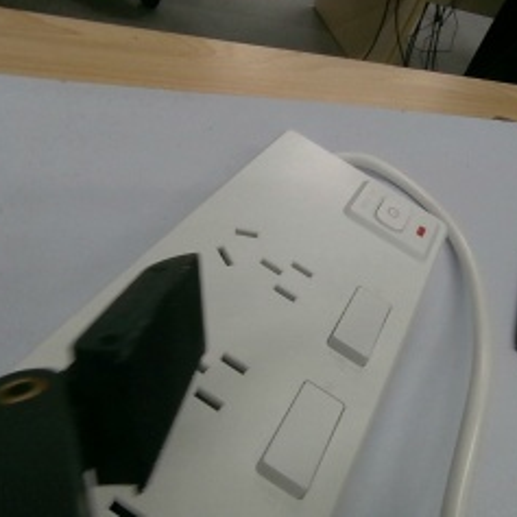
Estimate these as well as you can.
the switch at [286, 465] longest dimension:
2.8 cm
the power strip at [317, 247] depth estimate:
17.3 cm
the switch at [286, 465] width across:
1.3 cm
